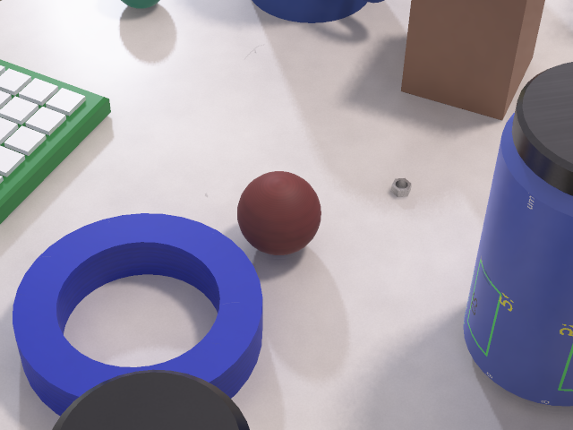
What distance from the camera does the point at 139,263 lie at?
1.793 ft

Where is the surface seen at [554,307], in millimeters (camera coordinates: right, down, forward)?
(110, 38, 449)

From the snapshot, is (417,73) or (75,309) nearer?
(75,309)

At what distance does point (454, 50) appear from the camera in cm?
62.2

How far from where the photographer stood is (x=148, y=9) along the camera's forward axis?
2.347ft

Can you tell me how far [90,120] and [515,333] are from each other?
0.278m

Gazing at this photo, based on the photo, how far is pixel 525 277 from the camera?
448 millimetres

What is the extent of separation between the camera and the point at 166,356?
51.7 centimetres

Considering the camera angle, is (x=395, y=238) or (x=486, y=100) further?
(x=486, y=100)

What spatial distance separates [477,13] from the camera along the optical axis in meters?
0.600

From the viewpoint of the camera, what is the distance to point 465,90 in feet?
2.091

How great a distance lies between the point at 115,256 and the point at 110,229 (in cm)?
1.4

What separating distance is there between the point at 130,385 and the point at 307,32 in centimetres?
39.0

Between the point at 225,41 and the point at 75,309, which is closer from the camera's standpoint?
the point at 75,309

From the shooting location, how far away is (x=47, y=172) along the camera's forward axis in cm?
59.8

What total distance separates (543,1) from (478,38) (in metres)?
0.066

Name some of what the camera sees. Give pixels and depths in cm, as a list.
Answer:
- ball (278, 213): 53.3 cm

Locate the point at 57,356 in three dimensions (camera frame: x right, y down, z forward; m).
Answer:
(-0.102, 0.063, 0.486)
